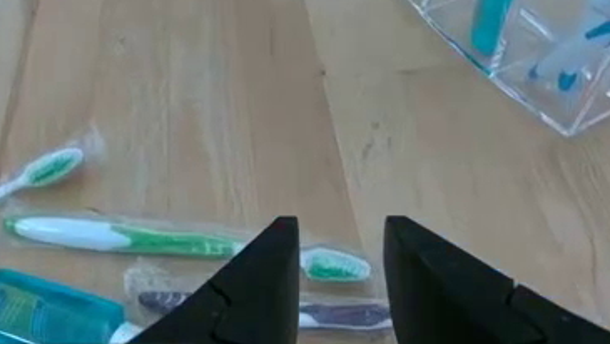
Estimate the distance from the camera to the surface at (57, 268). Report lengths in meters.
0.257 m.
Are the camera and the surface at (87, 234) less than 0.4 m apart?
Yes
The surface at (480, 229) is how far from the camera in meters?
Estimated at 0.269 m.
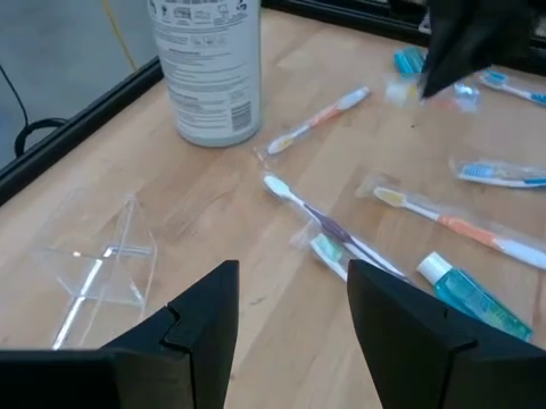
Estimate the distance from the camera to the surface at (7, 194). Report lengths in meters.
0.375 m.
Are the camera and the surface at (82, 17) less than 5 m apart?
Yes
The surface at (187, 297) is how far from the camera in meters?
Estimated at 0.079 m.
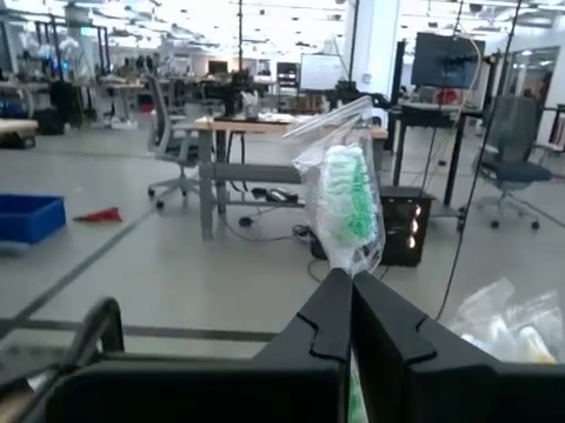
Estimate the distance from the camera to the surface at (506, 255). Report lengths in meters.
2.616 m.
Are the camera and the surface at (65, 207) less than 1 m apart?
No
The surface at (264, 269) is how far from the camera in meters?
Estimated at 2.379 m.
